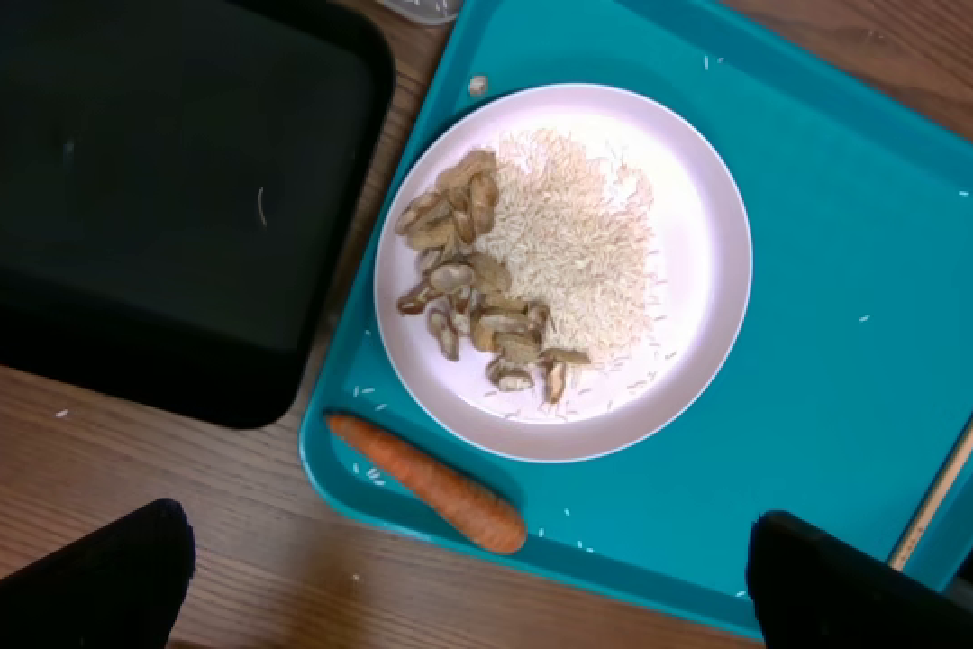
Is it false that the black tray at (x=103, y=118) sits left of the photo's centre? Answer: No
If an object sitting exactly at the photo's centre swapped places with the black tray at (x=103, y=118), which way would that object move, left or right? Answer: Left
